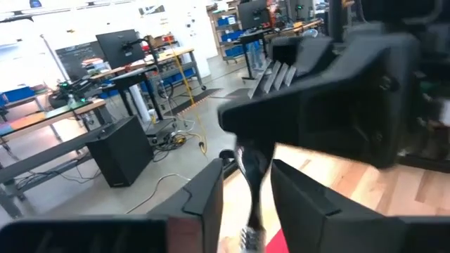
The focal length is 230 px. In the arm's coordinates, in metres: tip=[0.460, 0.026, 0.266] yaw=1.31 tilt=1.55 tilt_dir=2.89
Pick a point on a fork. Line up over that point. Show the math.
Fork: pixel (254, 178)
Spot straight below the gripper: (248, 168)
Error right in the picture ≈ 0.002 m
Error up in the picture ≈ -0.001 m
Picture right, in the arm's axes = (cos(yaw), sin(yaw)) = (cos(1.31), sin(1.31)) = (0.258, 0.966)
Picture up, in the arm's axes = (-sin(yaw), cos(yaw)) = (-0.966, 0.258)
Move = error right · picture right + error up · picture up = 0.002 · (0.258, 0.966) + (-0.001) · (-0.966, 0.258) = (0.001, 0.002) m
Goal = tip + move = (0.460, 0.026) + (0.001, 0.002) = (0.461, 0.028) m
Distance to move = √(0.001² + 0.002²) = 0.002 m
Lined up to begin with (within 0.02 m)? 0.002 < 0.02, so yes
